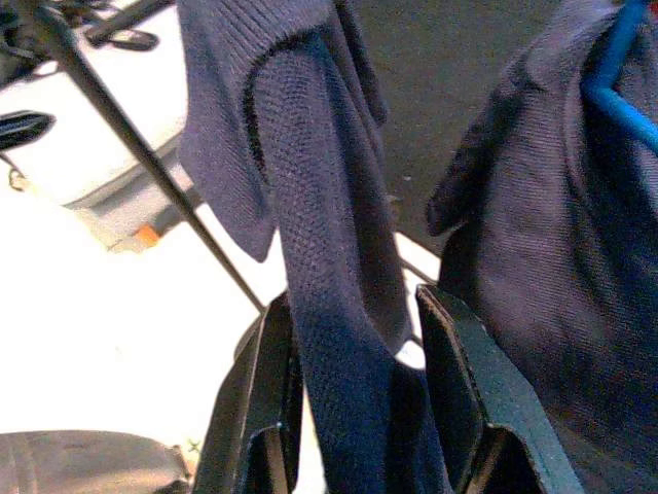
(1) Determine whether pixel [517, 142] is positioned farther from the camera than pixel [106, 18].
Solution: no
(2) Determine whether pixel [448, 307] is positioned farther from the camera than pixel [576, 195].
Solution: no
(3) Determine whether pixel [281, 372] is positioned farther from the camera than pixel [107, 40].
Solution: no
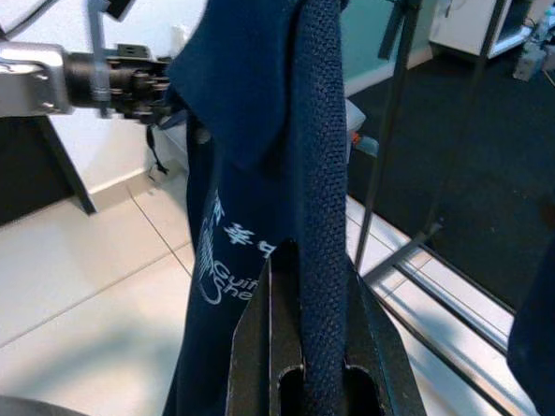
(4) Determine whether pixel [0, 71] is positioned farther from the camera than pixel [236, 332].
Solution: yes
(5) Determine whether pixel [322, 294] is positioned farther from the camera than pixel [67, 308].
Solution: no
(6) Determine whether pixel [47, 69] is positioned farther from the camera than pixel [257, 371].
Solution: yes
